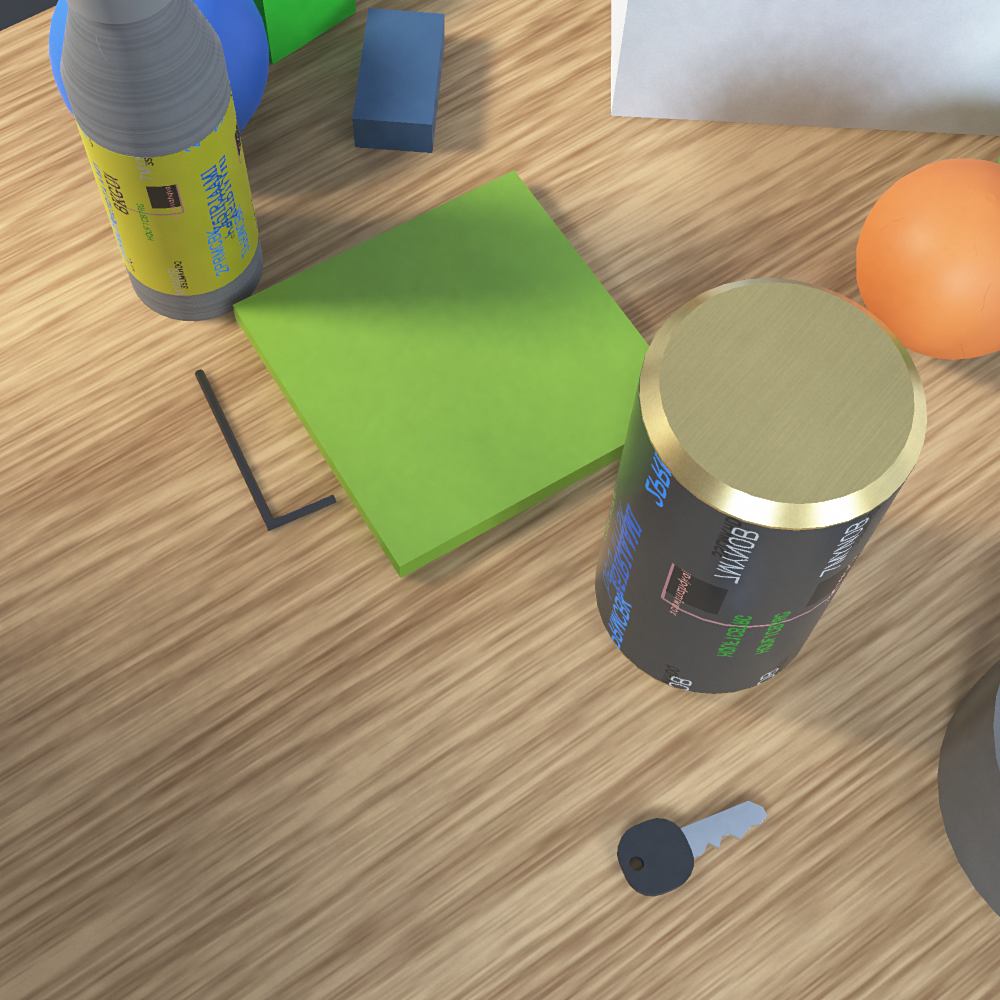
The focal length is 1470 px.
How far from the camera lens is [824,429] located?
12.92 inches

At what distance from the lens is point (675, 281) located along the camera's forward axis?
49.2 cm

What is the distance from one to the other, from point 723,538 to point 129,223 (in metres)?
0.211

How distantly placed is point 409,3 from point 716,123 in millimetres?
123

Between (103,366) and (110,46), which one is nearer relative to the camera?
(110,46)

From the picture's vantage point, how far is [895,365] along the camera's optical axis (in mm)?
336

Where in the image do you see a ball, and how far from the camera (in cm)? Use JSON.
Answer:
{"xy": [936, 259], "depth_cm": 43.4}

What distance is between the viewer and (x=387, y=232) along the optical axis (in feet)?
1.595

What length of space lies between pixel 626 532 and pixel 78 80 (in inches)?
7.39

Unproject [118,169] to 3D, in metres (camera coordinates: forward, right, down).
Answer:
(0.412, -0.107, -0.093)

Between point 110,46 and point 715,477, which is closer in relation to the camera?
point 715,477

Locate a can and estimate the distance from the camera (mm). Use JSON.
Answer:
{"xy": [752, 479], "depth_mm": 322}

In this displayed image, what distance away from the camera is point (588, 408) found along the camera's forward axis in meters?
0.459

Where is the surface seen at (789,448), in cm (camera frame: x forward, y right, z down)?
(32.6, 6.4, -1.1)

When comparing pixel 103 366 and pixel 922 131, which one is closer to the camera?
pixel 103 366

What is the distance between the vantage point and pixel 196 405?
0.465 meters

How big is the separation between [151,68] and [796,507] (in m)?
0.202

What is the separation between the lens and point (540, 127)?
518mm

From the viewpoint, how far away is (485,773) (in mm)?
416
